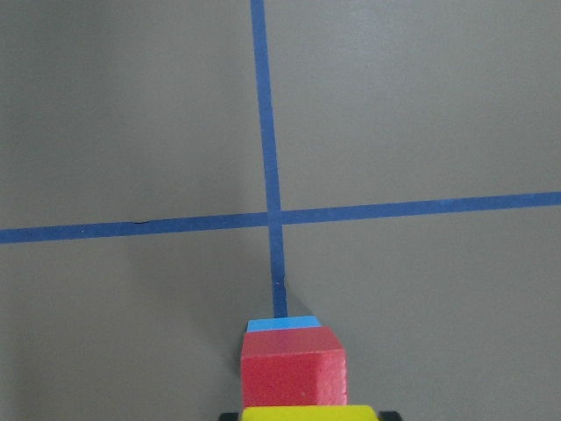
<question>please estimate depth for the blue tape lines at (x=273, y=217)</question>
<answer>29.6cm</answer>
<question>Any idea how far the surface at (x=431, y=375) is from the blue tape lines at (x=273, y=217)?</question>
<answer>16.2cm</answer>
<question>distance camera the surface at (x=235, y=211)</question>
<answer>29.5cm</answer>
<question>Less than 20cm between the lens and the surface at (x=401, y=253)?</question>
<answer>no</answer>
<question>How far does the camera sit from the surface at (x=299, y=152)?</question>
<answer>29.8cm</answer>
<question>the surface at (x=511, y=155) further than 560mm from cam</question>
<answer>no</answer>
